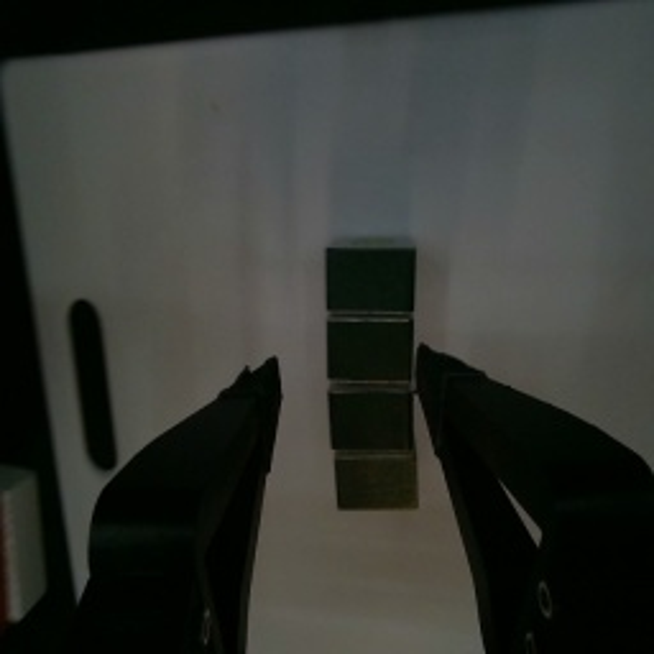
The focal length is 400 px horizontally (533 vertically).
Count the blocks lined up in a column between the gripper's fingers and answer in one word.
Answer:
Four
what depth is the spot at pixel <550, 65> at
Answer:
16.6 centimeters
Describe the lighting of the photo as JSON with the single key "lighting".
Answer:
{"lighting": "dim"}
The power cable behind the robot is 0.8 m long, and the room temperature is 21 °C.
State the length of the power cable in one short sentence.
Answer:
The power cable is 0.8 m long.
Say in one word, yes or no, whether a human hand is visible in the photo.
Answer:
No
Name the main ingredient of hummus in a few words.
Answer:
Chickpeas
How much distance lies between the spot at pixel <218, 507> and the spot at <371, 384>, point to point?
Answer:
9.7 centimeters
